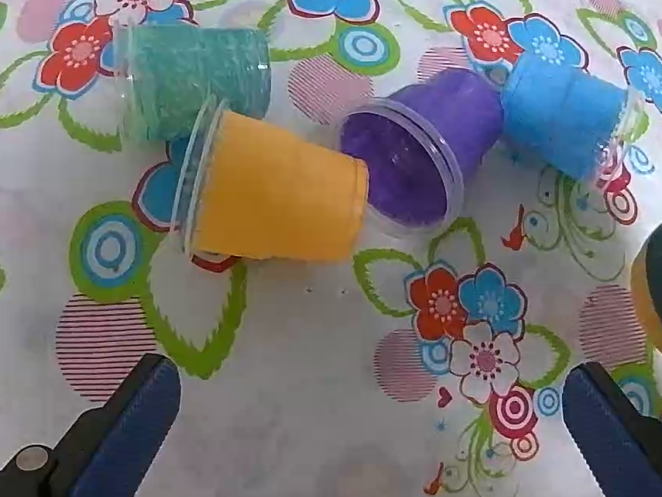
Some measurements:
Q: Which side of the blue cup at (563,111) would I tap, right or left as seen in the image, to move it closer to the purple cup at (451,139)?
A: right
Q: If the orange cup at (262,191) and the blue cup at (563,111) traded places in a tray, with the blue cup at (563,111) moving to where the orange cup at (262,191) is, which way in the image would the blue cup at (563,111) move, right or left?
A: left
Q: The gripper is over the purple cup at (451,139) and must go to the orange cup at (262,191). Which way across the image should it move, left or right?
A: left
